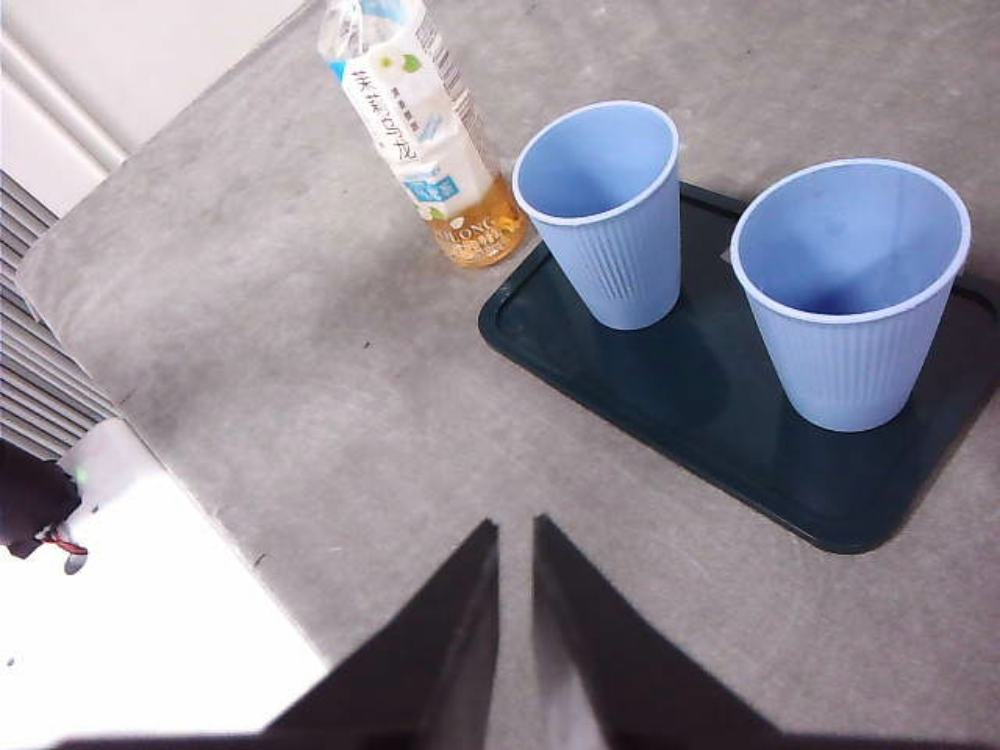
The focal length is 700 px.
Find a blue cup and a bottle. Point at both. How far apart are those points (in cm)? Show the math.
Blue cup: pixel (596, 178), depth ≈ 39.6 cm
Bottle: pixel (394, 66), depth ≈ 36.9 cm
Gap in the image plane ≈ 12.0 cm
Depth gap = 39.6 − 36.9 = 2.7 cm
Total distance = √(gap in the image plane² + depth gap²) = √(12.0² + 2.7²) = 12.3 cm
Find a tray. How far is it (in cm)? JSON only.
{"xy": [689, 383], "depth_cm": 38.7}
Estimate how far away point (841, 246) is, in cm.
32.4
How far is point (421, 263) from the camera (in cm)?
52.7
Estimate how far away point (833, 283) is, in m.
0.339
